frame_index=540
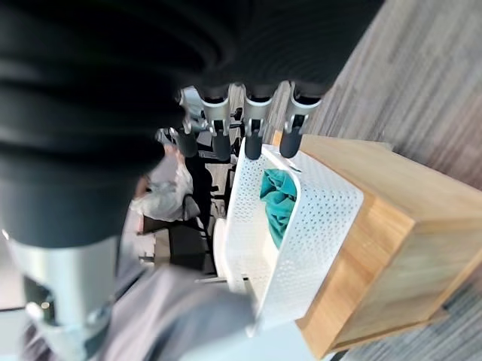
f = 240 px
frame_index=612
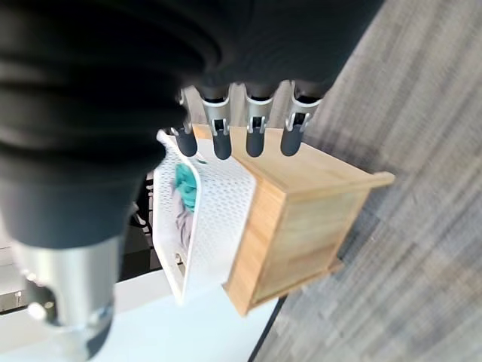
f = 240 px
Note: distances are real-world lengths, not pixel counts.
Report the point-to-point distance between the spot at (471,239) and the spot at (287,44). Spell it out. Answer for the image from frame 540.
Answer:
forty-eight centimetres
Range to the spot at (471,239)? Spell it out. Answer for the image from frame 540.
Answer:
thirty-seven centimetres
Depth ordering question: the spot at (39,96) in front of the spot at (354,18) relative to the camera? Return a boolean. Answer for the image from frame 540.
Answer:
true
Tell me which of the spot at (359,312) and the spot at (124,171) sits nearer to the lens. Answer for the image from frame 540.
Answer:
the spot at (124,171)
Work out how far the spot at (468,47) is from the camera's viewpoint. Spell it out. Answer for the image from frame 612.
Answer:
forty-two centimetres
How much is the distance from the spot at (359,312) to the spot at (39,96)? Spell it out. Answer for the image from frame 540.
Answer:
forty-eight centimetres
